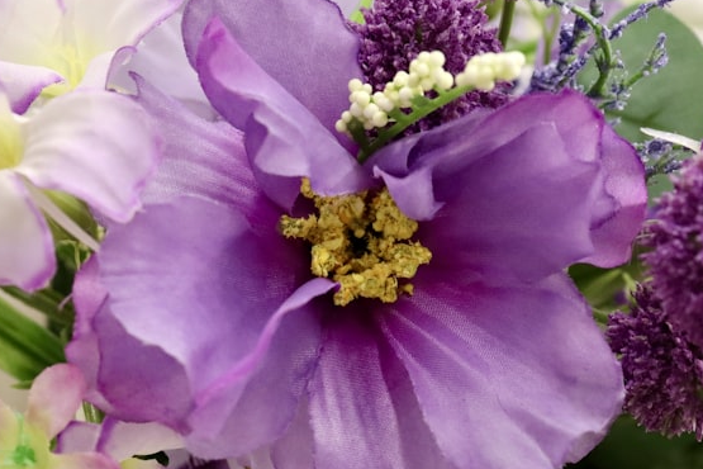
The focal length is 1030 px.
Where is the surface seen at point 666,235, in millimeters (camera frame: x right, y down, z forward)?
(74, 0, 244)

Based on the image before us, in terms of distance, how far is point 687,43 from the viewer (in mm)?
419

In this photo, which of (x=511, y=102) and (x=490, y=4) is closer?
(x=511, y=102)

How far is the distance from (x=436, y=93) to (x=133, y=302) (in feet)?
0.33

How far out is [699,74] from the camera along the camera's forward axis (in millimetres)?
416

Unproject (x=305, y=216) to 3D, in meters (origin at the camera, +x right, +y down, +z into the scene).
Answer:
(-0.01, -0.01, 0.29)

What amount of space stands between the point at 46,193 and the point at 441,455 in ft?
0.42

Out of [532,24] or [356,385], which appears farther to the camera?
[532,24]

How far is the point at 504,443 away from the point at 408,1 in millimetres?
116

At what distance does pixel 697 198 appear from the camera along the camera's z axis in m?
0.24

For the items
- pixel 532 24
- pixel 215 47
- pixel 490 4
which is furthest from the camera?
pixel 532 24

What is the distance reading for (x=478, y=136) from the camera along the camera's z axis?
0.86 ft

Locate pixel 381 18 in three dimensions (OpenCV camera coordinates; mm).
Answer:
(8, -57, 275)

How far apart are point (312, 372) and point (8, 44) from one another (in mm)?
118

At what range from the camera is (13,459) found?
259mm

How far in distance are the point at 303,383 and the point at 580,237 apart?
79 millimetres

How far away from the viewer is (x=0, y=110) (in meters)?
0.24

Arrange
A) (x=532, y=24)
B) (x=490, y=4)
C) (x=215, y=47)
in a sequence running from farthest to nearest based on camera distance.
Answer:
1. (x=532, y=24)
2. (x=490, y=4)
3. (x=215, y=47)

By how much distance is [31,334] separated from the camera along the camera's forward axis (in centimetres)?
32

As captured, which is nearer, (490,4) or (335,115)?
(335,115)

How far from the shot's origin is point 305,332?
0.27 m

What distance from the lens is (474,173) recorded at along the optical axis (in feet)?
0.89

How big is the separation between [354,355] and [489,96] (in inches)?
3.1
